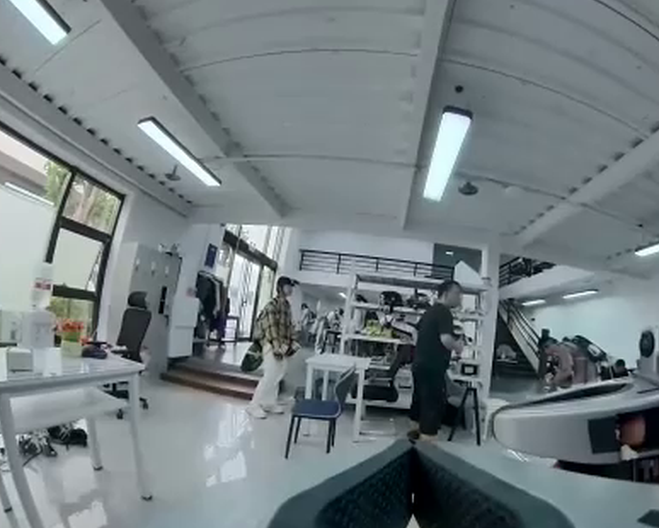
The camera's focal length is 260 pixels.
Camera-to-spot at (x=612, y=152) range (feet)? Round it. Depth: 4 ft.
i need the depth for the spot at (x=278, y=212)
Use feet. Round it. Depth: 14 ft.
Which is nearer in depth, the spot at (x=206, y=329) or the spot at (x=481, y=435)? Going with the spot at (x=481, y=435).
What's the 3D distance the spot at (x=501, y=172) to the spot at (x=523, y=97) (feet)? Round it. Straight line: 3 ft.
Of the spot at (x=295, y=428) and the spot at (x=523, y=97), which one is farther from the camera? The farther one is the spot at (x=295, y=428).
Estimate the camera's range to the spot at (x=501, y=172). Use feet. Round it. That's 8 ft.
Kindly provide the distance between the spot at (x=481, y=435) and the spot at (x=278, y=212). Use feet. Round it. approx 14 ft
